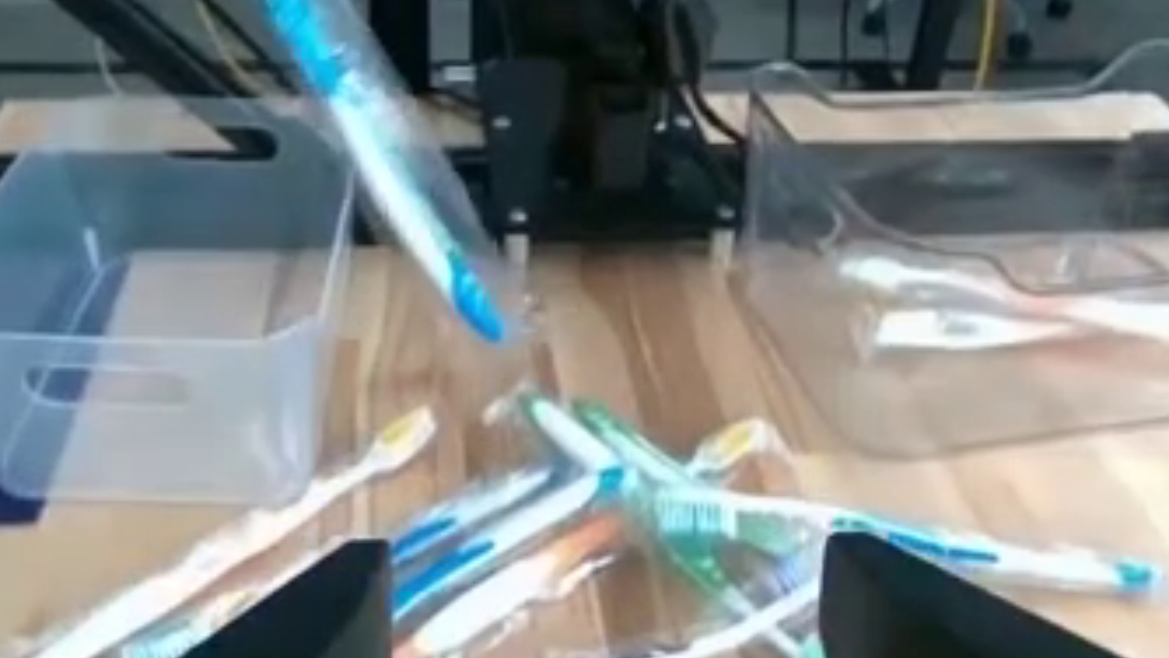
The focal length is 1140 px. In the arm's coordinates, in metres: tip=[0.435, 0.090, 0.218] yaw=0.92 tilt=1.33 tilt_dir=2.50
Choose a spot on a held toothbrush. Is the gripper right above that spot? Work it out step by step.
Held toothbrush: at (341, 50)
Going straight down, the gripper lands: below the image
Gap right in the image ≈ -0.052 m
Gap up in the image ≈ 0.174 m
Image right, in the arm's axes = (cos(yaw), sin(yaw)) = (cos(0.92), sin(0.92)) = (0.606, 0.796)
Image up, in the arm's axes = (-sin(yaw), cos(yaw)) = (-0.796, 0.606)
Move = gap right · image right + gap up · image up = -0.052 · (0.606, 0.796) + 0.174 · (-0.796, 0.606) = (-0.170, 0.064) m
Goal = tip + move = (0.435, 0.090) + (-0.170, 0.064) = (0.265, 0.154) m
Distance to move = √((-0.170)² + 0.064²) = 0.182 m
Lined up (within 0.02 m)? 0.182 ≥ 0.02, so no
